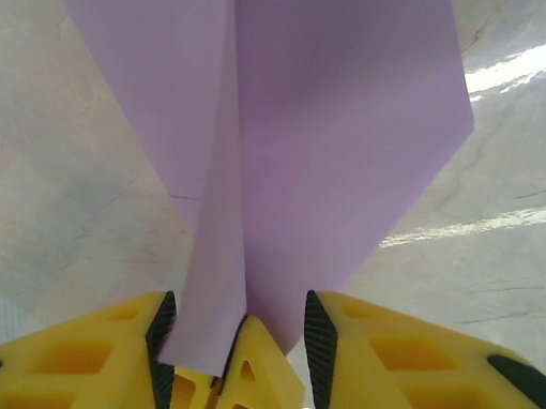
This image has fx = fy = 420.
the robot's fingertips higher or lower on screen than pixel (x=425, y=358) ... Higher.
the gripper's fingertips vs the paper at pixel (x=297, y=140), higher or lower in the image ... Lower.
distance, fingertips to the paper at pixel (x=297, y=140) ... 5.7 centimetres.
